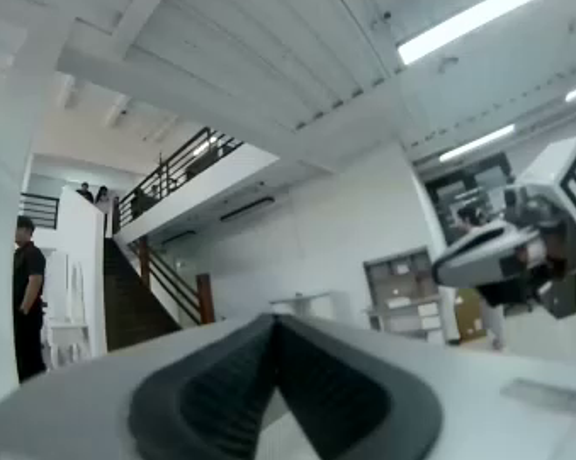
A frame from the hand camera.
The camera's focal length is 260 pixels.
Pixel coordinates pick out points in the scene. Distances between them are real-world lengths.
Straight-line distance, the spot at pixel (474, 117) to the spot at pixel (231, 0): 4.04 m.
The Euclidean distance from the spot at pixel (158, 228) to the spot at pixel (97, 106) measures 4.11 m.
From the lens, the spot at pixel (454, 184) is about 5.09 m away.
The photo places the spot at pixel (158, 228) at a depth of 4.40 m.
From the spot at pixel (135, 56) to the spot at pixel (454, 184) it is 6.02 m.
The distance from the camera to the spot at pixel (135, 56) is 1.26 m.
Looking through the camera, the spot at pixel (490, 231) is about 0.24 m away.
